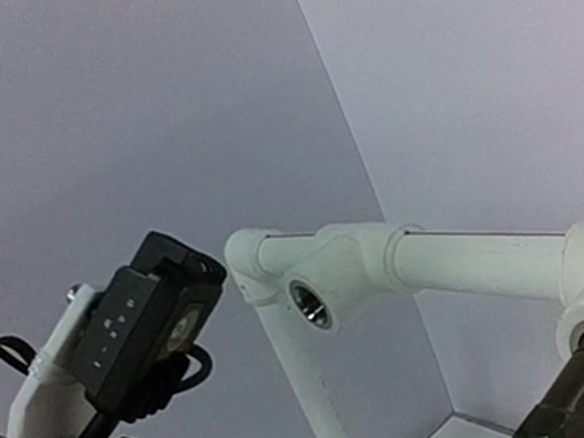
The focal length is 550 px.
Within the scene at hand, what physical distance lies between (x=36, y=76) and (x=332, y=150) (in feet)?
1.090

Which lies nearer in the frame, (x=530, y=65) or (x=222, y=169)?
(x=530, y=65)

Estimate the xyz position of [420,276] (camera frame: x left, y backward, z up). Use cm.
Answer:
(-5.3, -22.4, -2.3)

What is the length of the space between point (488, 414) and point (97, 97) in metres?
0.607

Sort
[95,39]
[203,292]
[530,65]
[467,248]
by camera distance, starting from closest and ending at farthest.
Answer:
[203,292], [467,248], [530,65], [95,39]

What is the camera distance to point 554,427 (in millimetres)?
111

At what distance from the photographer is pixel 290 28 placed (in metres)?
0.605

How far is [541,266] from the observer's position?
17.5 cm

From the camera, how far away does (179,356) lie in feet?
0.561

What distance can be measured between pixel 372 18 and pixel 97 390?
1.581ft

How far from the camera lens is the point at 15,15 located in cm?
45.3

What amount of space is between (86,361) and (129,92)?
410 mm

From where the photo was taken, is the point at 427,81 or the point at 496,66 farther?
the point at 427,81

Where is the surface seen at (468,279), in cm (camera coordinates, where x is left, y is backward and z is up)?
(-6.7, -20.3, -2.2)

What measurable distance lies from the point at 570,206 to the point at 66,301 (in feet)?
1.514

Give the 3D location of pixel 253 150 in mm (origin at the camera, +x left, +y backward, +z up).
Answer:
(41, -582, 72)

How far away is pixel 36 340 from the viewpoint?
46.3 cm

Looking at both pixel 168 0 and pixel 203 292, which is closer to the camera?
pixel 203 292

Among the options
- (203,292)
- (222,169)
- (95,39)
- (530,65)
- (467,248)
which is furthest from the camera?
(222,169)

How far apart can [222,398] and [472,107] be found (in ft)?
1.259

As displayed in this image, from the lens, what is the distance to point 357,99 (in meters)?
0.611

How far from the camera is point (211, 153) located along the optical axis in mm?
559

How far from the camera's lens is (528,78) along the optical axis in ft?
1.394
